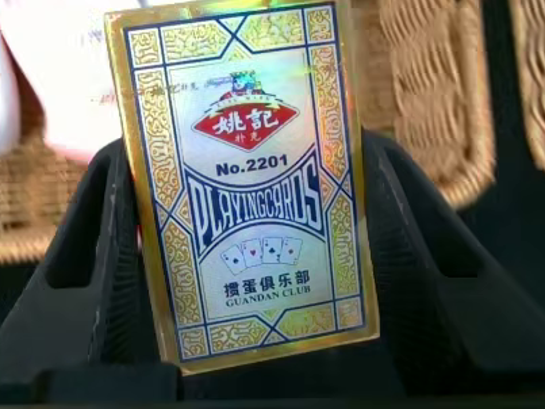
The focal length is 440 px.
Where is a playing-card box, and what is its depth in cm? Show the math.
Pixel: (234, 76)
Edges: (137, 195), (362, 165)
Apparent size = sqrt((362 - 137)**2 + (195 - 165)**2) = 227 px
Actual size ~ 5.9 cm
Depth = focal length * actual size / apparent size = 440 * 5.9 / 227 = 11.4 cm
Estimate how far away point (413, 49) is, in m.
0.21
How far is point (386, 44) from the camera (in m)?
0.24
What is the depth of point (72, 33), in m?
0.20
